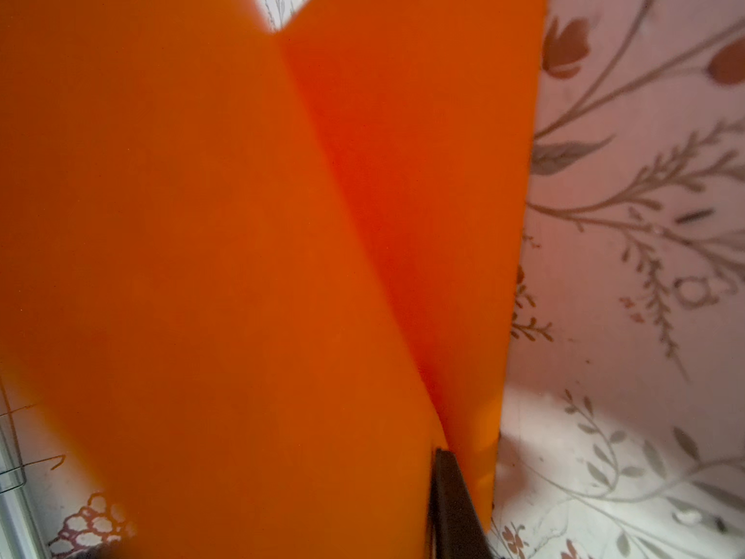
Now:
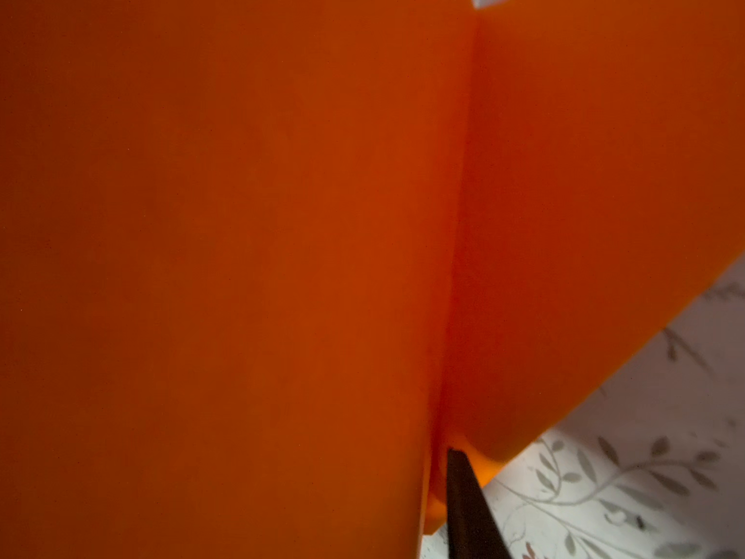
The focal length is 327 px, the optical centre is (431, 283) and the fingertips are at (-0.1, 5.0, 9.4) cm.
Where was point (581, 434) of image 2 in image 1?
[648, 424]
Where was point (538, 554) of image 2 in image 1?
[581, 553]
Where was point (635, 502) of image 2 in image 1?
[717, 502]
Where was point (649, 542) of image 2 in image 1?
[731, 547]
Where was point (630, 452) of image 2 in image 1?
[715, 445]
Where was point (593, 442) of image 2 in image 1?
[666, 433]
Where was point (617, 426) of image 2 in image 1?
[701, 415]
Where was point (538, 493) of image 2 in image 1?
[587, 488]
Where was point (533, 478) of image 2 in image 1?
[582, 471]
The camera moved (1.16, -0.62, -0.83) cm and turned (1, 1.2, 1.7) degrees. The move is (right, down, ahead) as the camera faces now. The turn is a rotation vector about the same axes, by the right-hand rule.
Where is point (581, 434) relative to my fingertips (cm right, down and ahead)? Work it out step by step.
Same point in image 1: (648, 424)
Lens distortion: small
Corrected for the turn = (648, 424) rotated by (-1, -1.2, -1.7) degrees = (644, 422)
Shift in x = 644 - 581 = 63 px
Pixels from centre = 644 - 431 = 213 px
Depth = (focal length * move right - pixels from centre * move ahead) / shift = (327 * 1.16 - 213 * (-0.83)) / 63 = (379.32 - (-176.79)) / 63 = 556.11 / 63 = 8.8 cm
Right of the camera ≈ 4.1 cm
Down from the camera ≈ 3.8 cm
From the fingertips = (right, down, depth) - fingertips = (4.1, 3.8, 8.8) - (-0.1, 5.0, 9.4) = (4.2, -1.2, -0.6) cm
Between the fingers? maybe
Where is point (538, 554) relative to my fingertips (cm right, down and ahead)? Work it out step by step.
Same point in image 1: (581, 553)
Lens distortion: small
Corrected for the turn = (581, 553) rotated by (-1, -1.2, -1.7) degrees = (583, 556)
Shift in x = 583 - 538 = 45 px
Pixels from centre = 583 - 431 = 152 px
Depth = (focal length * move right - pixels from centre * move ahead) / shift = (327 * 1.16 - 152 * (-0.83)) / 45 = (379.32 - (-126.16)) / 45 = 505.48 / 45 = 11.2 cm
Right of the camera ≈ 3.7 cm
Down from the camera ≈ 8.8 cm
From the fingertips = (right, down, depth) - fingertips = (3.7, 8.8, 11.2) - (-0.1, 5.0, 9.4) = (3.8, 3.8, 1.8) cm
Between the fingers? no
